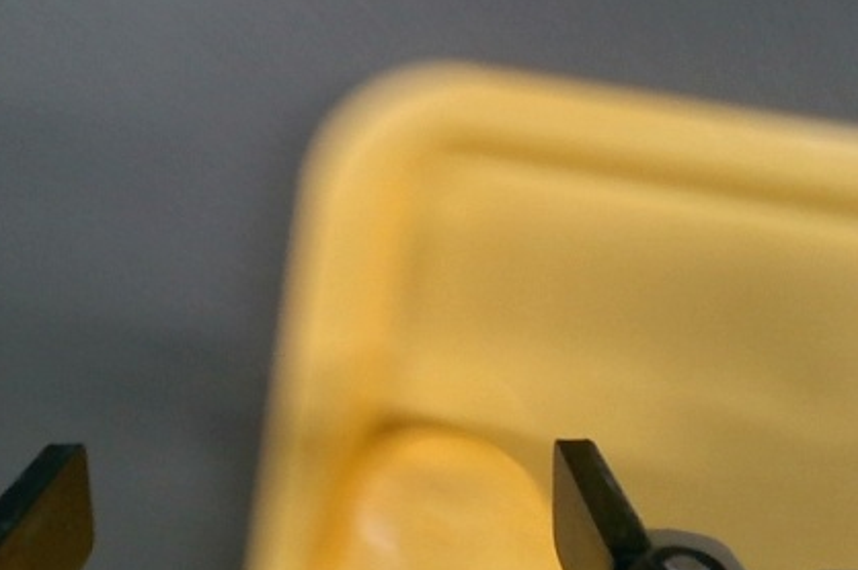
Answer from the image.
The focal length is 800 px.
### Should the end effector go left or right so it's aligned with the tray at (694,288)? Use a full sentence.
Compared with the jaws, the tray at (694,288) is off to the right.

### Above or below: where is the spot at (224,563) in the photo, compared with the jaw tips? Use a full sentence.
In the photo, the spot at (224,563) is below the jaw tips.

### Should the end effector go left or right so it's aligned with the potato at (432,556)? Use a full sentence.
Compared with the jaws, the potato at (432,556) is off to the right.

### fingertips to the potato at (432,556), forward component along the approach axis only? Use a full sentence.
The remaining forward travel before the fingers are even with the potato at (432,556) is 34 millimeters.

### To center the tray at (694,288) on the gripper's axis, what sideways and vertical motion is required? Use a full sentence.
The in-plane displacement from the gripper axis to the tray at (694,288) amounts to 99 millimeters right and 31 millimeters up.

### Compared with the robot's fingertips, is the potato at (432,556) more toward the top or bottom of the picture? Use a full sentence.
The potato at (432,556) is nearer the bottom of the picture than the robot's fingertips.

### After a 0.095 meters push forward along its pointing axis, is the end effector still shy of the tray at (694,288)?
No.

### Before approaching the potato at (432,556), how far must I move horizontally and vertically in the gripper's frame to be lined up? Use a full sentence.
The alignment correction needed for the potato at (432,556) in the gripper's frame is 25 millimeters right and 33 millimeters down.

